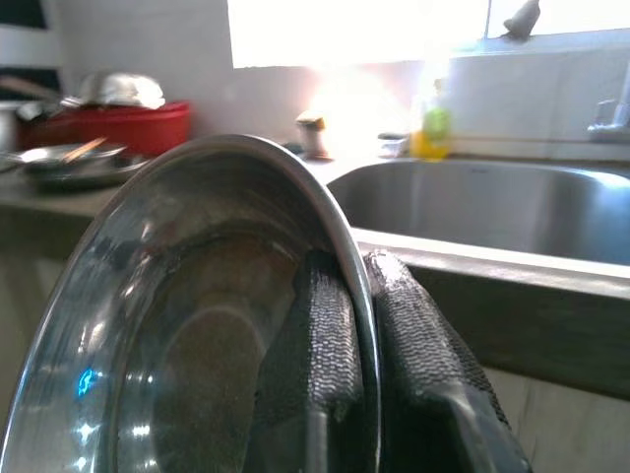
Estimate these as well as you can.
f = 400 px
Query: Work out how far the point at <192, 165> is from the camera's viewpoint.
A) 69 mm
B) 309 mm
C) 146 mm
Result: C
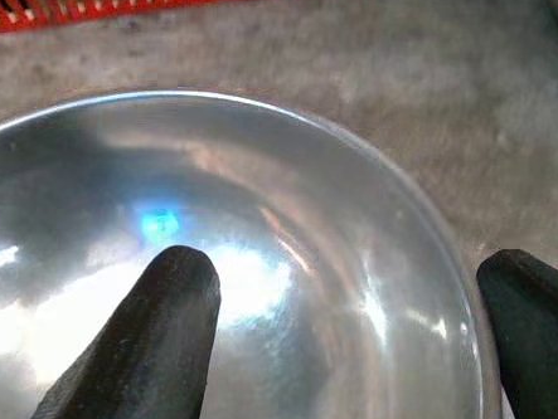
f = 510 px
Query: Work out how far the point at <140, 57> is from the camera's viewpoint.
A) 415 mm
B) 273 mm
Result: B
